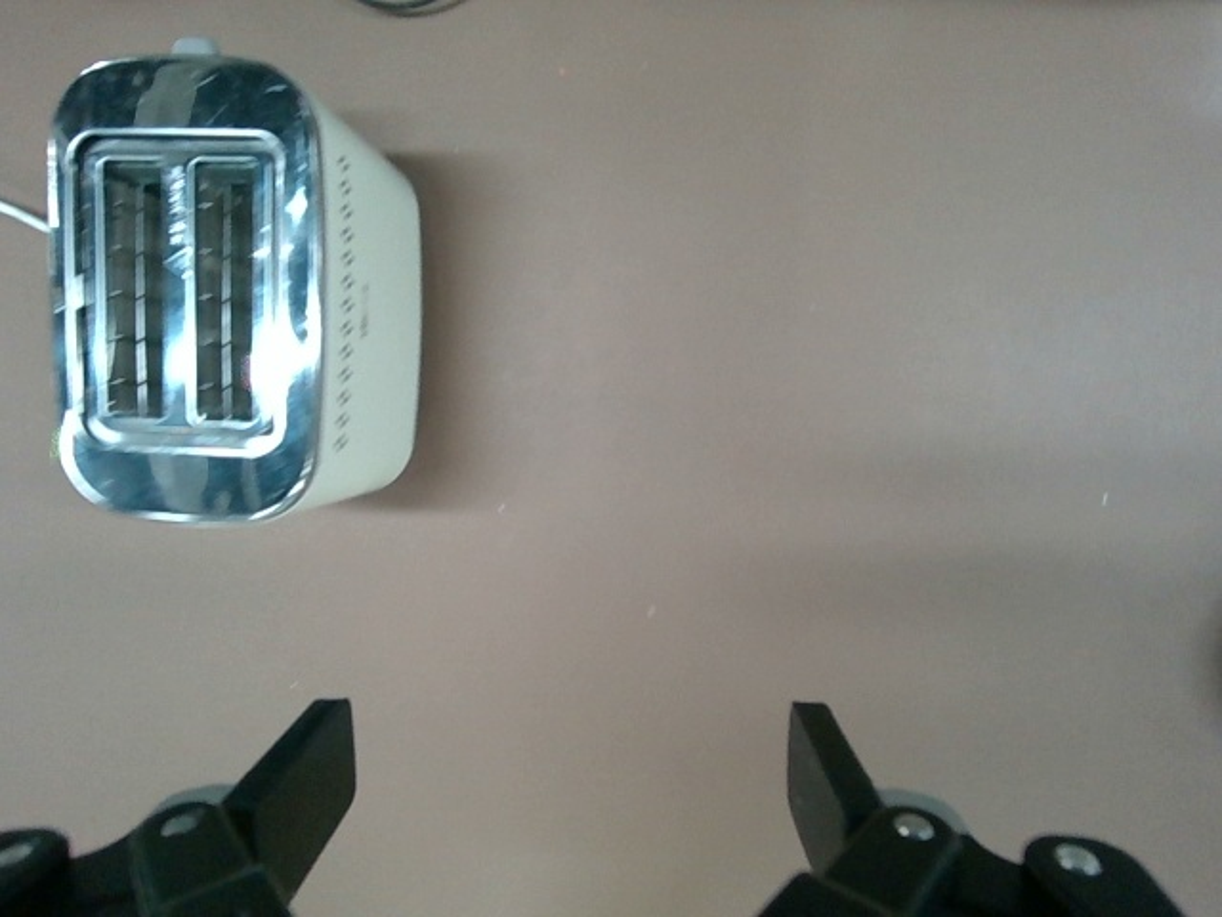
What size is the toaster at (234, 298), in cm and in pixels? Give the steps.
Actual size ≈ 24.6 cm
Edges: (230, 57), (239, 523)
Apparent size = √((239 − 230)² + (523 − 57)²) = 466 px
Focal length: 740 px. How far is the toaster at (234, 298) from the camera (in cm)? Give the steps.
Distance from the camera = focal length × actual size / apparent size = 740 × 24.6 / 466 = 39.1 cm
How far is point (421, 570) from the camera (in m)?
0.58
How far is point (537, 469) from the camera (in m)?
0.57
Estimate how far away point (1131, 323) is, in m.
0.53
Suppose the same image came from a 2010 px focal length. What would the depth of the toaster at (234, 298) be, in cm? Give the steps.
Distance from the camera = focal length × actual size / apparent size = 2010 × 24.6 / 466 = 106.1 cm
